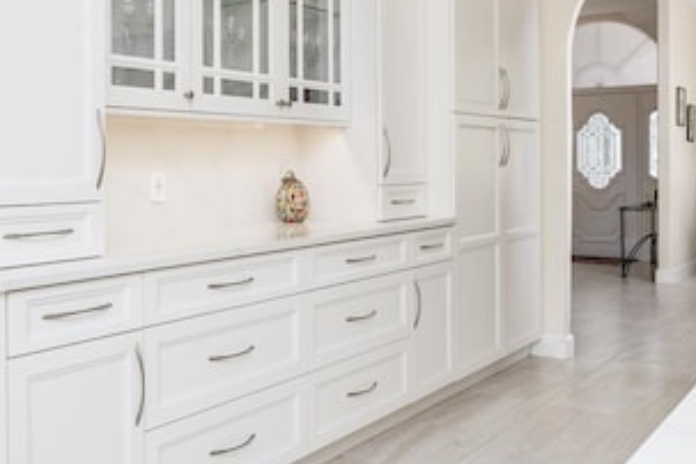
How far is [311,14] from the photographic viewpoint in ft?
11.6

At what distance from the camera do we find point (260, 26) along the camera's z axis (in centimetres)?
322

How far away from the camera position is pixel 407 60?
4027 mm

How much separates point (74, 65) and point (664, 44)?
290 inches

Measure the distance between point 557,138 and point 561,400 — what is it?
156 centimetres

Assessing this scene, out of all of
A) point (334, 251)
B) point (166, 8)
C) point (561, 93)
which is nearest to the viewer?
point (166, 8)

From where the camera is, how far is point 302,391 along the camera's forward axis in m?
3.16

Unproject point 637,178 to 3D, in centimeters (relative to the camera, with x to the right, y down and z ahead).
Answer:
(341, -66, 1055)

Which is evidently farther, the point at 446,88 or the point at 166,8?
the point at 446,88

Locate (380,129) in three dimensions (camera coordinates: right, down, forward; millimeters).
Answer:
(137, -457, 3800)

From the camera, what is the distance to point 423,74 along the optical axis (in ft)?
13.7

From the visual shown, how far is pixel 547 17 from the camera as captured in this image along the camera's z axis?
5160 millimetres

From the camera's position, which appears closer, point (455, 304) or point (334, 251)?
point (334, 251)

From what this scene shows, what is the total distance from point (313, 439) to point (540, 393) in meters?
1.71

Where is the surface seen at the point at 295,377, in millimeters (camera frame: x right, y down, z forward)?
(-196, 519, 3113)

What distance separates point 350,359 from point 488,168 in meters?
1.57

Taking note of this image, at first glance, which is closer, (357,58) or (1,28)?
(1,28)

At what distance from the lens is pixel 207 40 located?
297 centimetres

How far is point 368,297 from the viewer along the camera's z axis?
3557 mm

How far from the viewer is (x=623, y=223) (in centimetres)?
1019

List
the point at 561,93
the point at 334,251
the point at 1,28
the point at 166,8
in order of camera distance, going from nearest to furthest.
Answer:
the point at 1,28 < the point at 166,8 < the point at 334,251 < the point at 561,93

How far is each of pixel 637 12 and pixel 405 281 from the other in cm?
715

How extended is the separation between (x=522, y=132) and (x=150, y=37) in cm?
276
